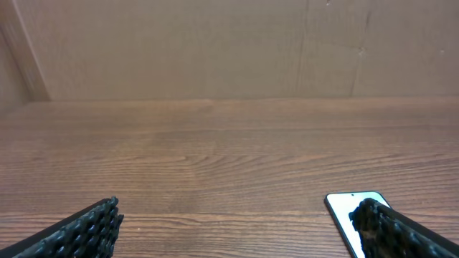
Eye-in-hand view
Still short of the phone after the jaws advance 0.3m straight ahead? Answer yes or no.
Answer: No
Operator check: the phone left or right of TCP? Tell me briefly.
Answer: Right.
